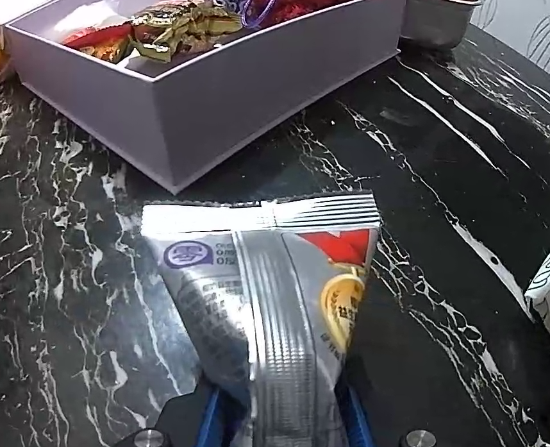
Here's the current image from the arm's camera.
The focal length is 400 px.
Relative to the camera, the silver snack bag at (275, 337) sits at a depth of 0.077 m.
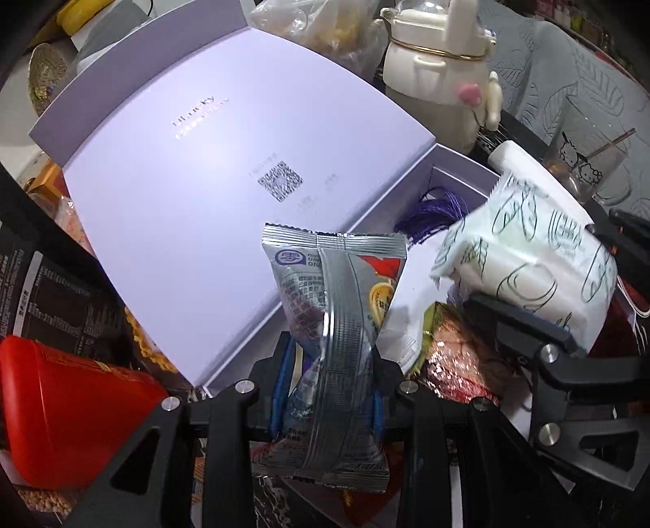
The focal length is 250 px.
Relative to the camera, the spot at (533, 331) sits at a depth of 0.065 m.
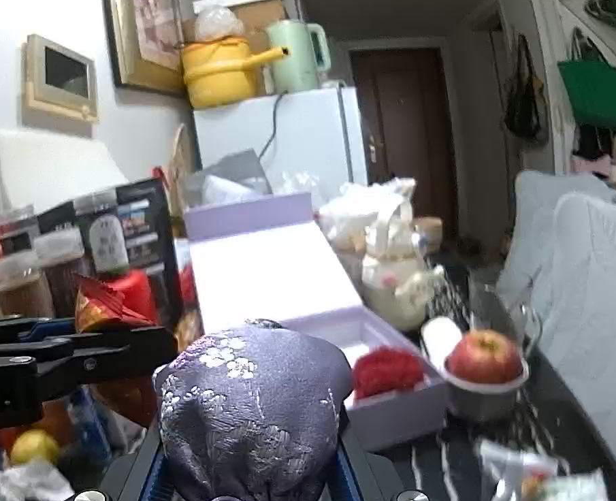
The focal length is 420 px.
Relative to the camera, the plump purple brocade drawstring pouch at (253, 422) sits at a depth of 0.086 m.
